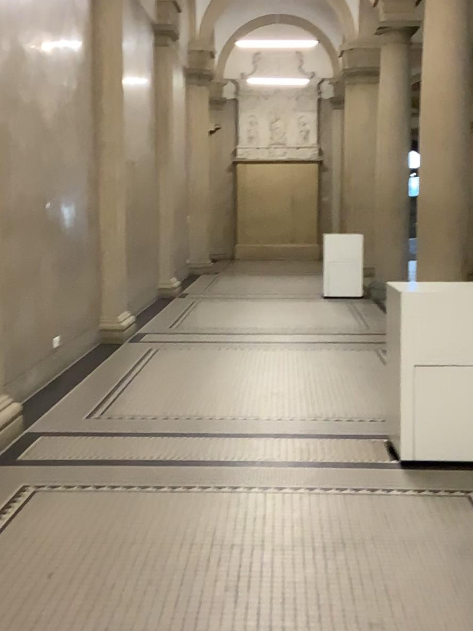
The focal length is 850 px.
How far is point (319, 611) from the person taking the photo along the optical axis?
10.4ft

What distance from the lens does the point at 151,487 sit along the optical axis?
177 inches

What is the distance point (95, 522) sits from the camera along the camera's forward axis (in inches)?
158

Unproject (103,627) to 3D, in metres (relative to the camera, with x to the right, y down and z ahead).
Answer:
(-0.47, 1.09, 3.07)

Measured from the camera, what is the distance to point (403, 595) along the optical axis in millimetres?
3286

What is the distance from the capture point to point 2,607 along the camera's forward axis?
3219 mm

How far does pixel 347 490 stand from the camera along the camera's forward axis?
443 cm

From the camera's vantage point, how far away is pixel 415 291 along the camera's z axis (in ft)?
15.8

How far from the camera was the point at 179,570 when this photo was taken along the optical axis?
3503mm

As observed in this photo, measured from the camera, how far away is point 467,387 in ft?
15.8
